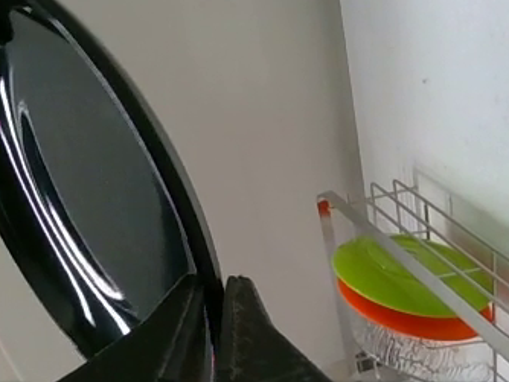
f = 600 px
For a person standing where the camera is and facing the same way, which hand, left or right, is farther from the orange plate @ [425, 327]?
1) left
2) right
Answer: 1) left
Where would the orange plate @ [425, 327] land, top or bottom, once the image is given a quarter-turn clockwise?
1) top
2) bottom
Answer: 2) bottom
